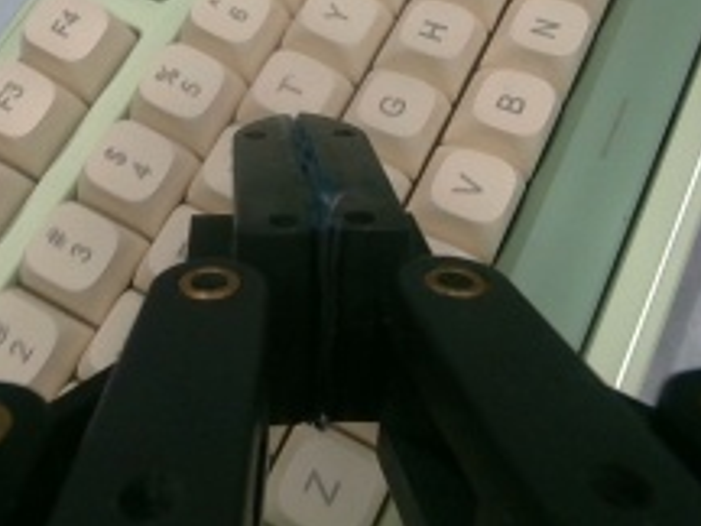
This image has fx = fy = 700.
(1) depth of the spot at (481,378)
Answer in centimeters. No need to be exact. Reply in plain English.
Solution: The spot at (481,378) sits 7 centimeters from the camera.
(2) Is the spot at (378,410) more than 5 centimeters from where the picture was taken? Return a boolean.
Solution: True
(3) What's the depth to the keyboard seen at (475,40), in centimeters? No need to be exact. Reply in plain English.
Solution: The keyboard seen at (475,40) has a depth from the camera of 14 centimeters.
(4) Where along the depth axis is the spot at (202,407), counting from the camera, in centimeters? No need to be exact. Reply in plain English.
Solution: Seen from the camera, the spot at (202,407) lies at a depth of 6 centimeters.
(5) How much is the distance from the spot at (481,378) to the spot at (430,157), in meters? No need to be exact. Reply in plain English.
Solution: Taking depth into account, the spot at (481,378) and the spot at (430,157) are 0.07 meters apart.
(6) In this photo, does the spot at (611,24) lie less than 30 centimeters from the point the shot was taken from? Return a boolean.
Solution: True
